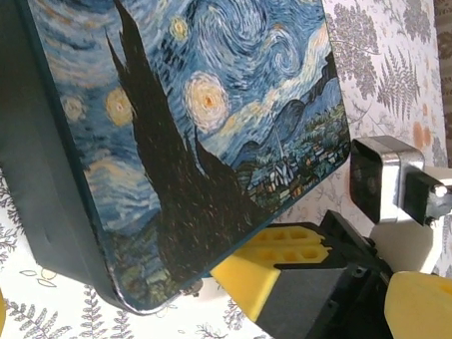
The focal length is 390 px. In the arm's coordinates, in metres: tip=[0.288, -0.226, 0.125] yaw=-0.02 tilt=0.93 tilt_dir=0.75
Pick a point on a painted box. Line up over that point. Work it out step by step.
Painted box: at (151, 69)
Where the gripper would land: (114, 273)
Error right in the picture ~ 0.011 m
Error up in the picture ~ 0.067 m
Picture right, in the arm's axes = (cos(yaw), sin(yaw)) = (cos(-0.02), sin(-0.02)) = (1.000, -0.020)
Picture up, in the arm's axes = (-sin(yaw), cos(yaw)) = (0.020, 1.000)
Move = error right * picture right + error up * picture up = 0.011 * (1.000, -0.020) + 0.067 * (0.020, 1.000) = (0.012, 0.067) m
Goal = tip + move = (0.288, -0.226) + (0.012, 0.067) = (0.300, -0.159) m
Length of the move = sqrt(0.012**2 + 0.067**2) = 0.068 m
Lined up already (within 0.02 m)? 0.068 >= 0.02, so no
